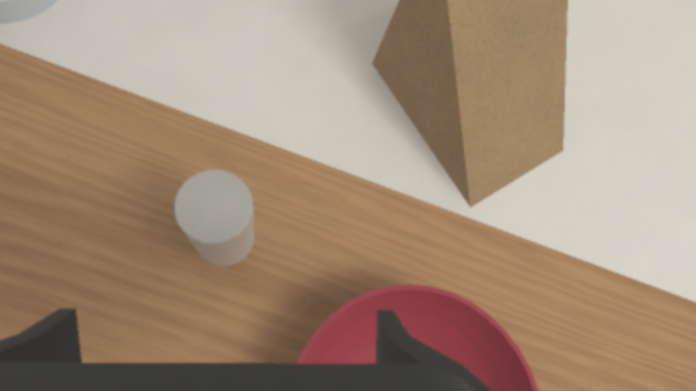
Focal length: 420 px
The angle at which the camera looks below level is 69°.
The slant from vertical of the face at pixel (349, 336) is 48°.
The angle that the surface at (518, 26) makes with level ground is 44°.
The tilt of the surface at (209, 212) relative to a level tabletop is 0°.
